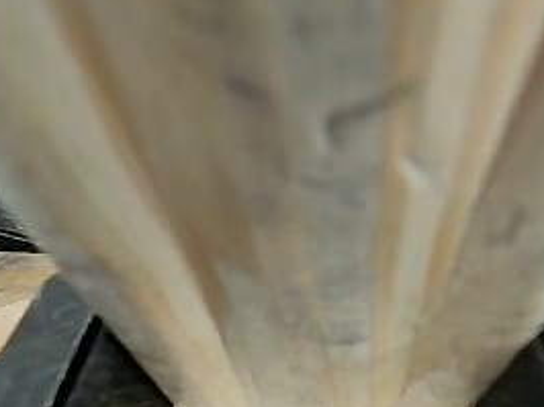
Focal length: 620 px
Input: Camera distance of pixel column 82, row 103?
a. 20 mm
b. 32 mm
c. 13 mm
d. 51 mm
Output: d
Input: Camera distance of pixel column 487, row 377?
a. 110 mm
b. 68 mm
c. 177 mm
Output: b
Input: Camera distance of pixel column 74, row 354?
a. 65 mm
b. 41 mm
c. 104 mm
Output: a
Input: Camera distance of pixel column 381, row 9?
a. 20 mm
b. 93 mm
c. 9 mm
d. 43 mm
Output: d
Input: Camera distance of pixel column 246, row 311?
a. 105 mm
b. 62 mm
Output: b
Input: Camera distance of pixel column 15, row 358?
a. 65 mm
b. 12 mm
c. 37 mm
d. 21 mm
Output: a
